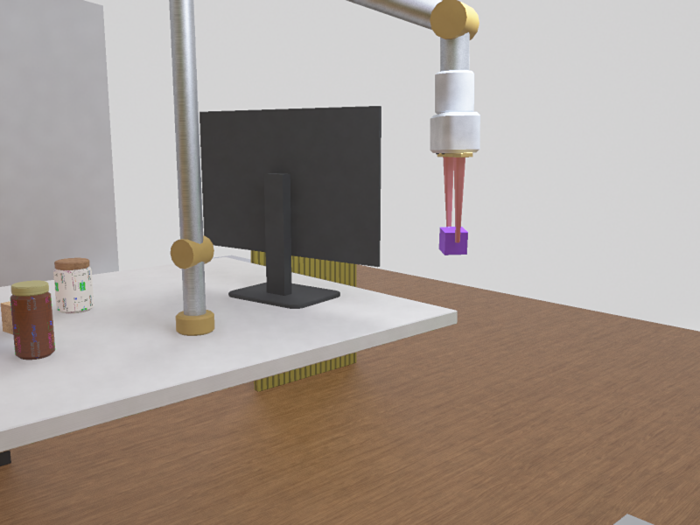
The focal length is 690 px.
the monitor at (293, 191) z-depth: 1.5m
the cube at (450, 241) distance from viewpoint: 1.0m
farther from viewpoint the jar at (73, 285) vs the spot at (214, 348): The jar at (73, 285)
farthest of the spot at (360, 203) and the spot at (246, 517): The spot at (246, 517)
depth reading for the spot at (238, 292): 1.6m
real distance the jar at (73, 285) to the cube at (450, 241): 0.8m
